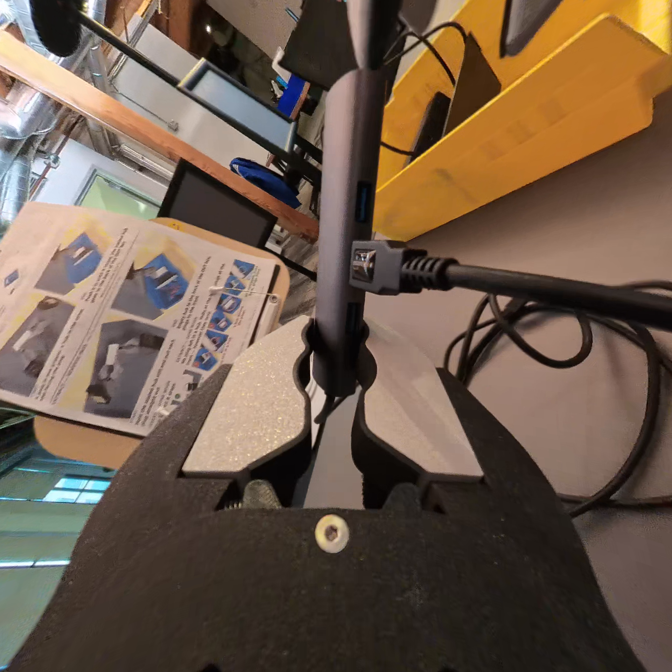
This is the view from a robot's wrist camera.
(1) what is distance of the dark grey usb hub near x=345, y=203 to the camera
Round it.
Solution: 10 centimetres
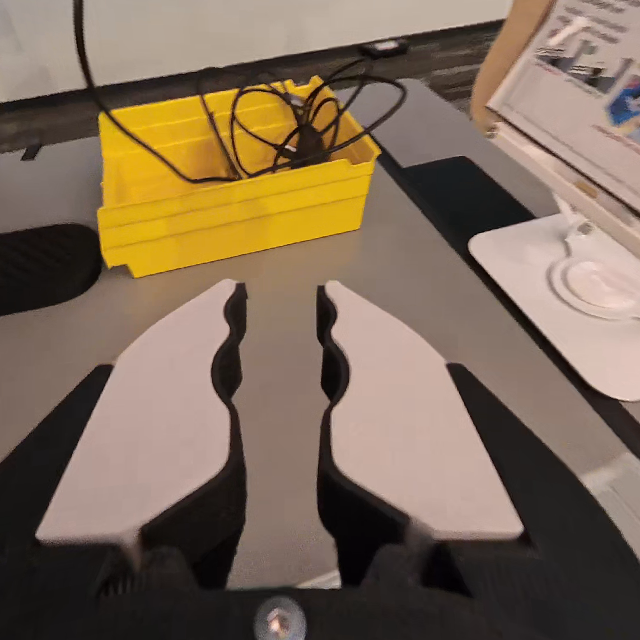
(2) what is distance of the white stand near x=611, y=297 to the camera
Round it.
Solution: 45 centimetres
